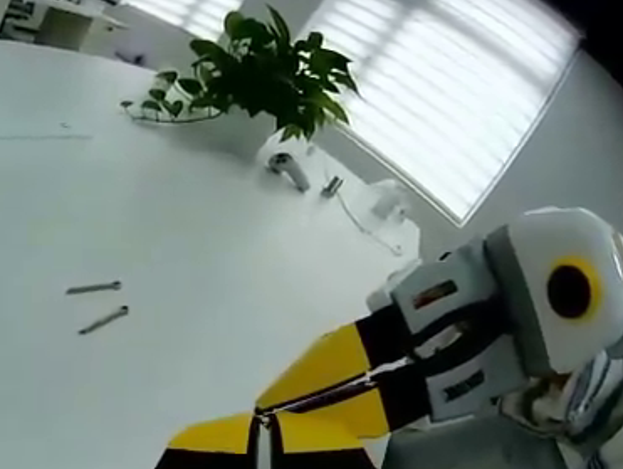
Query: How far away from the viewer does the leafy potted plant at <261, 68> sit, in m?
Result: Roughly 0.72 m
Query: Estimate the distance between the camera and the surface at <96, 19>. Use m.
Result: Roughly 2.17 m
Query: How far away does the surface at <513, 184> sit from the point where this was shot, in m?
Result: Roughly 2.15 m
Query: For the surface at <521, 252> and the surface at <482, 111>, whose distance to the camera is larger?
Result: The surface at <482, 111>
